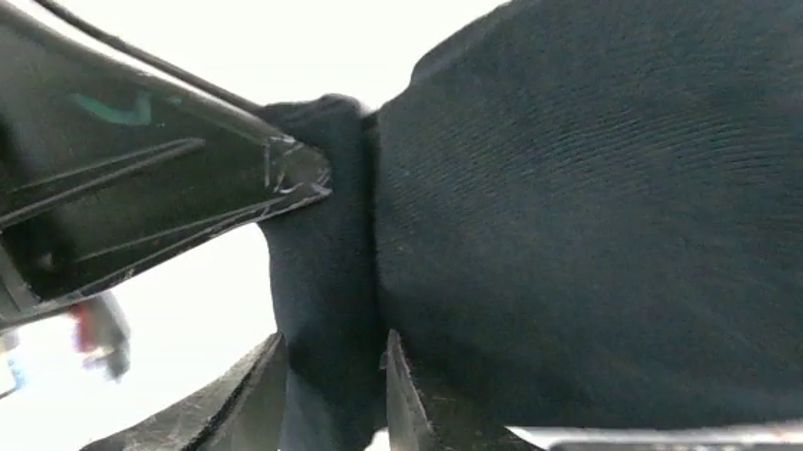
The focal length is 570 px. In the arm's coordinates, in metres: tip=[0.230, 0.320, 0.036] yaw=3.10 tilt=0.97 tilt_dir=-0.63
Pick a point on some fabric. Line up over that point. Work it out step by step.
Fabric: at (581, 197)
Spot straight below the gripper: (357, 341)
Error right in the image ≈ 0.051 m
Error up in the image ≈ 0.048 m
Image right, in the arm's axes = (cos(yaw), sin(yaw)) = (cos(3.10), sin(3.10)) = (-0.999, 0.042)
Image up, in the arm's axes = (-sin(yaw), cos(yaw)) = (-0.042, -0.999)
Move = error right × image right + error up × image up = 0.051 × (-0.999, 0.042) + 0.048 × (-0.042, -0.999) = (-0.053, -0.046) m
New position = tip + move = (0.230, 0.320) + (-0.053, -0.046) = (0.177, 0.274) m
Length of the move = √((-0.053)² + (-0.046)²) = 0.070 m
Lined up to begin with (within 0.02 m)? 0.070 ≥ 0.02, so no
